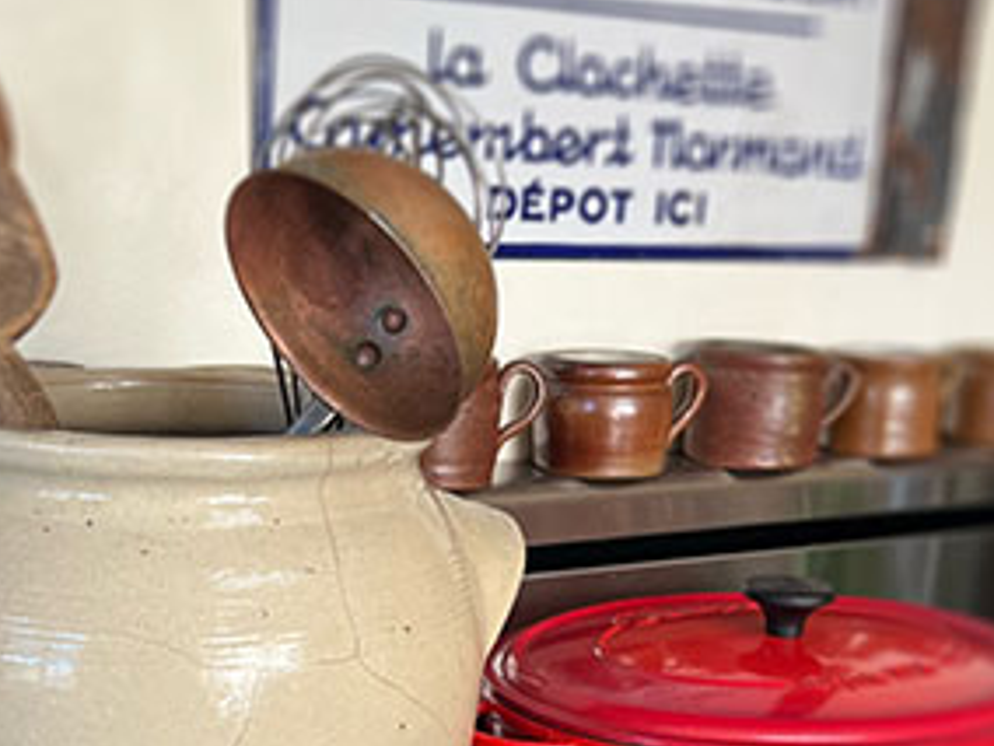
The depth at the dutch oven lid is 100.9 centimeters.
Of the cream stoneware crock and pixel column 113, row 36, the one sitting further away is pixel column 113, row 36.
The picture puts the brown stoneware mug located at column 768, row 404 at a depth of 114.2 centimeters.
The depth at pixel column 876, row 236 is 123.5 centimeters.
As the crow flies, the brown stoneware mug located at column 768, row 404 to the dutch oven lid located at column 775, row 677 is 20.1 centimeters.
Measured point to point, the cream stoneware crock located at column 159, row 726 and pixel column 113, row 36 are 36.0 centimeters apart.
